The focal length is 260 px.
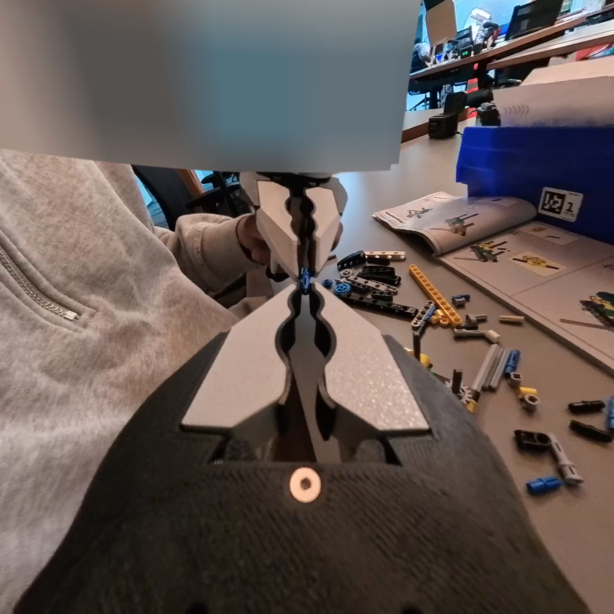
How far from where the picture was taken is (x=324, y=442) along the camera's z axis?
18.5 cm

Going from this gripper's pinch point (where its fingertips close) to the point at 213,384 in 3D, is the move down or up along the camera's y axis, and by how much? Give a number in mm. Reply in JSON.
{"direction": "down", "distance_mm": 37}

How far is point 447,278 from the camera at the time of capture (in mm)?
282

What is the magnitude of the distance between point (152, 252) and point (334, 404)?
0.822 ft

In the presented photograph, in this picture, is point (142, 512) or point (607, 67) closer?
point (142, 512)

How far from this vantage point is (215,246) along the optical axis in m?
0.314

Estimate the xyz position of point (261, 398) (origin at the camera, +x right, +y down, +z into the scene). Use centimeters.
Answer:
(-1.3, 2.5, 7.1)

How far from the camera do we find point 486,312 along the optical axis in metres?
0.233

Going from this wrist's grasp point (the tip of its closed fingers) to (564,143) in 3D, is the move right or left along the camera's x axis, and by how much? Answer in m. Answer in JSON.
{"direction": "right", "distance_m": 0.247}

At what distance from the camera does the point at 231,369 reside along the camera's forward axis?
8.0 cm

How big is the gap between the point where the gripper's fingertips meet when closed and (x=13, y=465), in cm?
15.3

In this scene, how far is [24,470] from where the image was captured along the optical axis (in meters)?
0.109

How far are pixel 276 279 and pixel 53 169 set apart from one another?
20.8 centimetres

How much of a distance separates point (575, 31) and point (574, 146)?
9.377 feet

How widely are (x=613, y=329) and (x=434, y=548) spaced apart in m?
0.248

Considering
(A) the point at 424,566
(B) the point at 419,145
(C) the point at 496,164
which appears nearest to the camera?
(A) the point at 424,566

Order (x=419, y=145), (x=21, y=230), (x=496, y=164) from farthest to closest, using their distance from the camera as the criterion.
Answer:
1. (x=419, y=145)
2. (x=496, y=164)
3. (x=21, y=230)

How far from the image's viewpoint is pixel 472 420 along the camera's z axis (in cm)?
6.6

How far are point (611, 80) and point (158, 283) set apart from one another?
405 millimetres

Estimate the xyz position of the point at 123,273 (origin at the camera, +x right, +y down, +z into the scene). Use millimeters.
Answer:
(-149, -27, 209)

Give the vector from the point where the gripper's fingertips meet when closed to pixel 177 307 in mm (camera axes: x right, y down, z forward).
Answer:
(-125, 15, 95)

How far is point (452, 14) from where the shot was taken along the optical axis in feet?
6.548

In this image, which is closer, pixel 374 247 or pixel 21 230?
pixel 21 230

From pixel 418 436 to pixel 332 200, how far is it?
18.9 centimetres

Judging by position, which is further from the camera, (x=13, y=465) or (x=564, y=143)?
(x=564, y=143)

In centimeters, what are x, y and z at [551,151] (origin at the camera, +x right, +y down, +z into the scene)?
(24.8, -15.8, 26.1)

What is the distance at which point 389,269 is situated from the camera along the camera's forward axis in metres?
0.310
